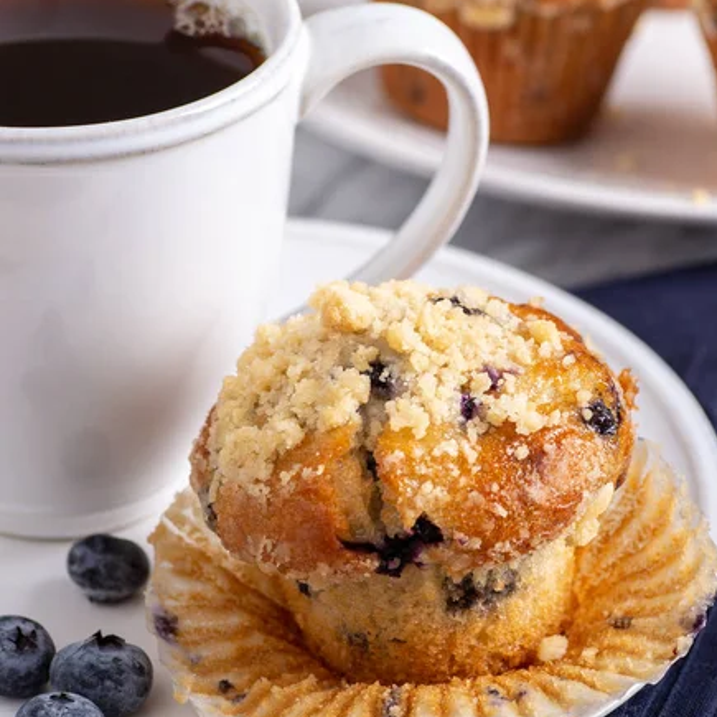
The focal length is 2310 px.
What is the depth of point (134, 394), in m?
0.442
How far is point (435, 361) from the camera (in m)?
0.407
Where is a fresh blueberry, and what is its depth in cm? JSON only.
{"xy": [104, 674], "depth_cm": 40.5}
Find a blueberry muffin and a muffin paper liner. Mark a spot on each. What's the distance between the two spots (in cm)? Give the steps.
Blueberry muffin: at (417, 473), depth ≈ 39.5 cm
Muffin paper liner: at (455, 714), depth ≈ 39.8 cm
Gap in the image plane ≈ 4.2 cm
Depth gap = 39.8 - 39.5 = 0.3 cm
Straight-line distance = sqrt(gap in the image plane^2 + depth gap^2) = sqrt(4.2^2 + 0.3^2) = 4.2 cm
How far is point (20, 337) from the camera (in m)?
0.425
